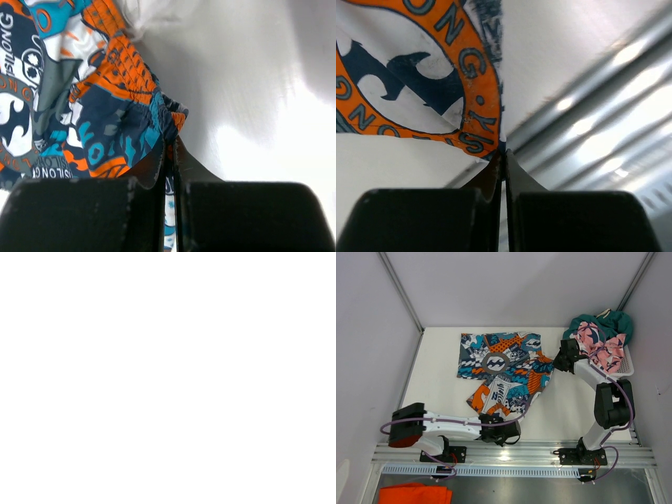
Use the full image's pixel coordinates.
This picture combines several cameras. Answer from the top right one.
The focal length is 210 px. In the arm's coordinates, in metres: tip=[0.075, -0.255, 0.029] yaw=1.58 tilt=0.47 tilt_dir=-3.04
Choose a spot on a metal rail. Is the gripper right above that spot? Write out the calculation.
Metal rail: at (598, 121)
Where the gripper would land: (505, 136)
Error right in the image ~ 0.075 m
Error up in the image ~ 0.012 m
Image right, in the arm's axes = (cos(yaw), sin(yaw)) = (cos(1.58), sin(1.58)) = (-0.009, 1.000)
Image up, in the arm's axes = (-sin(yaw), cos(yaw)) = (-1.000, -0.009)
Move = error right * image right + error up * image up = 0.075 * (-0.009, 1.000) + 0.012 * (-1.000, -0.009) = (-0.013, 0.075) m
New position = tip + move = (0.075, -0.255) + (-0.013, 0.075) = (0.062, -0.180) m
Length of the move = sqrt((-0.013)**2 + 0.075**2) = 0.076 m
Lined up (within 0.02 m)? 0.076 >= 0.02, so no
